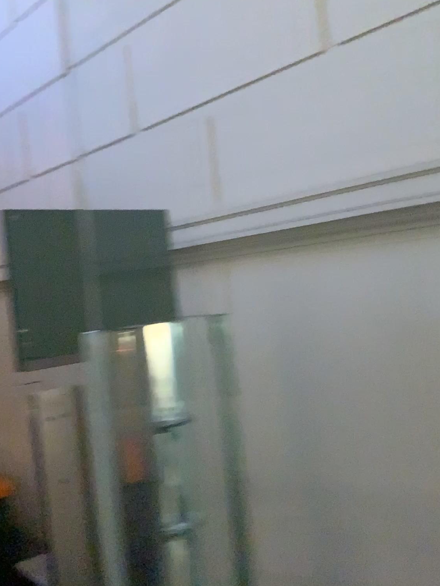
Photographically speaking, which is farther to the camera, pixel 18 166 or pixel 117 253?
pixel 18 166

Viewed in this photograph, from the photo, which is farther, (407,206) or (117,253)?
(117,253)

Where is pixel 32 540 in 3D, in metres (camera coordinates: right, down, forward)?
(-0.96, 1.27, 3.20)

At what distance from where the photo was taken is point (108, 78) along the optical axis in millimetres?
2540

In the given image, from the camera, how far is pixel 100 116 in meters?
2.59

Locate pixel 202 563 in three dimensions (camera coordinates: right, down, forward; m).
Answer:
(-0.06, 0.95, 2.22)

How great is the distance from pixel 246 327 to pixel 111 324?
439 millimetres

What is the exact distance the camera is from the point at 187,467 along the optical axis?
2.19 m

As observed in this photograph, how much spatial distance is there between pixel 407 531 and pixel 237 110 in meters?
1.40

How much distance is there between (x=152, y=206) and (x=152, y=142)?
10.1 inches

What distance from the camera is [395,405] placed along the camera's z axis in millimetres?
1731

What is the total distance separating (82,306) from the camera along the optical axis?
164 cm

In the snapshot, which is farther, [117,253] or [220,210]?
[220,210]

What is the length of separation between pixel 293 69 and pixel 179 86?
19.6 inches

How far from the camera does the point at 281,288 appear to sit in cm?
197

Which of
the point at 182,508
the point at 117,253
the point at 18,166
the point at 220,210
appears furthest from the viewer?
the point at 18,166

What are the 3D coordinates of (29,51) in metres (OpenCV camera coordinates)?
(-0.92, -1.17, 2.99)

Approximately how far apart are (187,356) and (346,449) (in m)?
0.62

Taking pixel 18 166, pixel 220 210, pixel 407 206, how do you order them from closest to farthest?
pixel 407 206, pixel 220 210, pixel 18 166

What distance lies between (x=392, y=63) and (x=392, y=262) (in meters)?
0.53

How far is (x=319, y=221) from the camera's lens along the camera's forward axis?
1770 mm

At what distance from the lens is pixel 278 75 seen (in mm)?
1926

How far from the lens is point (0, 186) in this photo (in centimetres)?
320
